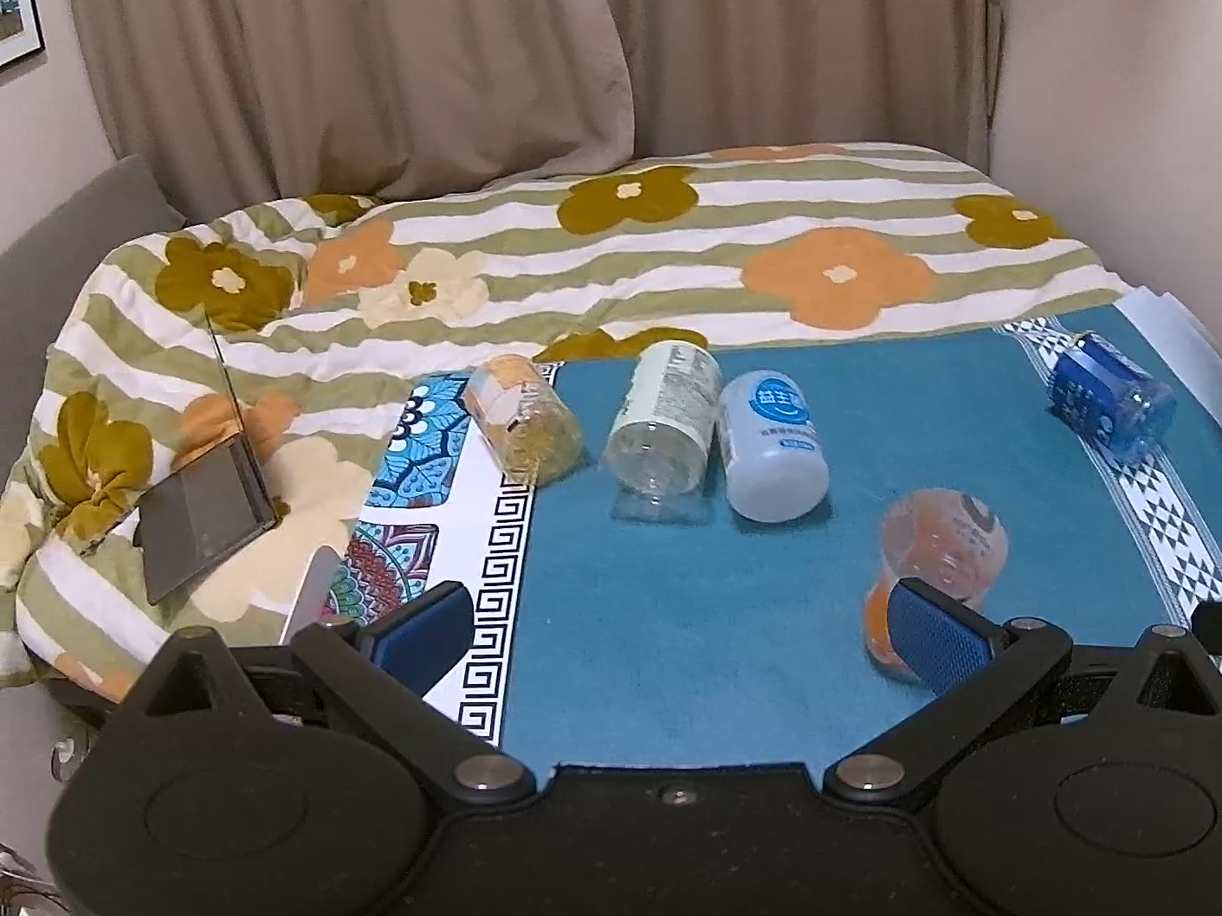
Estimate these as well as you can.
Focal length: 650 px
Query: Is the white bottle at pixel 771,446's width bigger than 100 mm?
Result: no
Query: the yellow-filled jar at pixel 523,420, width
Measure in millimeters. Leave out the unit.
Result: 56
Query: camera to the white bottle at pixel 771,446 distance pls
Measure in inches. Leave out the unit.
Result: 13.9
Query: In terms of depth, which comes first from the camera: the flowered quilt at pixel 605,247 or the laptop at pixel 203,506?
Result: laptop
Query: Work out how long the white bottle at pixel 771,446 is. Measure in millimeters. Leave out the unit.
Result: 93
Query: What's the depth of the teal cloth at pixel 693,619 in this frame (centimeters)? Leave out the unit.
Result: 34.7
